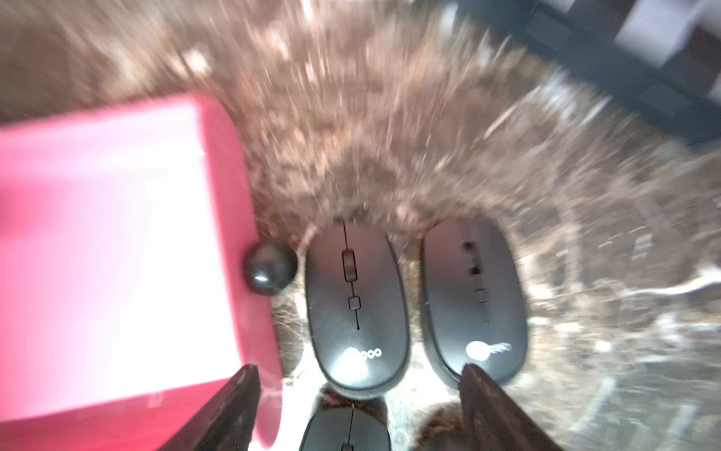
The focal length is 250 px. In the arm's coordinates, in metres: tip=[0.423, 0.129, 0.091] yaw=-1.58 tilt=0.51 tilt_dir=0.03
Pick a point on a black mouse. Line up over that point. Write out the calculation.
Black mouse: pixel (354, 287)
Where the gripper would land: (360, 335)
Gap right in the image ~ -0.003 m
Gap up in the image ~ 0.024 m
Image right, in the arm's axes = (cos(yaw), sin(yaw)) = (cos(-1.58), sin(-1.58)) = (-0.009, -1.000)
Image up, in the arm's axes = (-sin(yaw), cos(yaw)) = (1.000, -0.009)
Move = gap right * image right + gap up * image up = -0.003 * (-0.009, -1.000) + 0.024 * (1.000, -0.009) = (0.024, 0.003) m
Target = tip + move = (0.423, 0.129) + (0.024, 0.003) = (0.447, 0.132) m
Length of the move = sqrt(0.024**2 + 0.003**2) = 0.024 m
Lined up before the move (within 0.02 m)? 0.024 >= 0.02, so no
